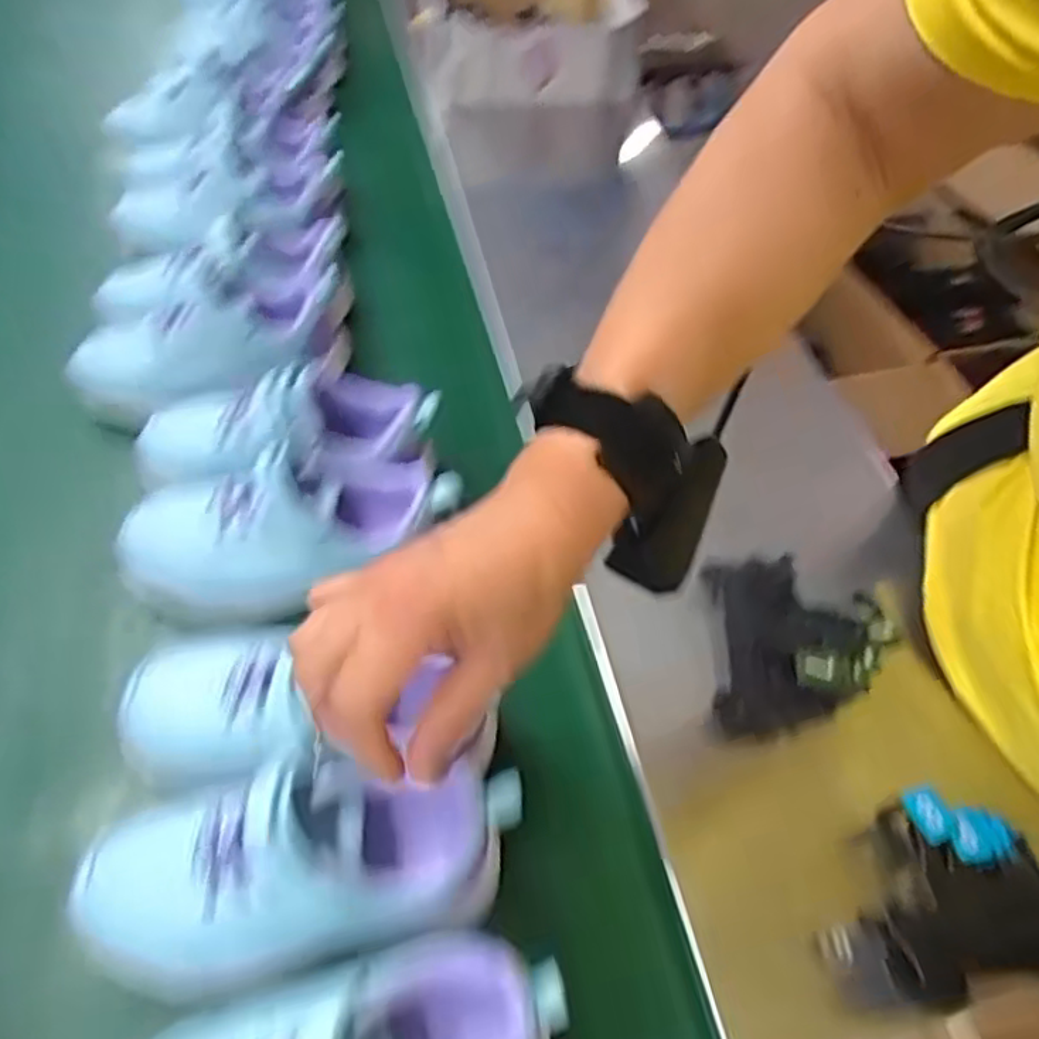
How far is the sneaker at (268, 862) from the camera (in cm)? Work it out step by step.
Edges: (71, 929), (522, 802)
Physical span parallel to the image plane: about 20.7 cm
Apparent span = sqrt((522 - 71)^2 + (929 - 802)^2) = 469 px
Focal length: about 800 px
Distance from the camera = focal length * physical span / apparent span = 800 * 20.7 / 469 = 35.3 cm
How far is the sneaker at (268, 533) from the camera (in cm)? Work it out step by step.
Edges: (130, 592), (451, 472)
Physical span parallel to the image plane: about 20.3 cm
Apparent span = sqrt((451 - 130)^2 + (592 - 472)^2) = 343 px
Distance from the camera = focal length * physical span / apparent span = 800 * 20.3 / 343 = 47.3 cm
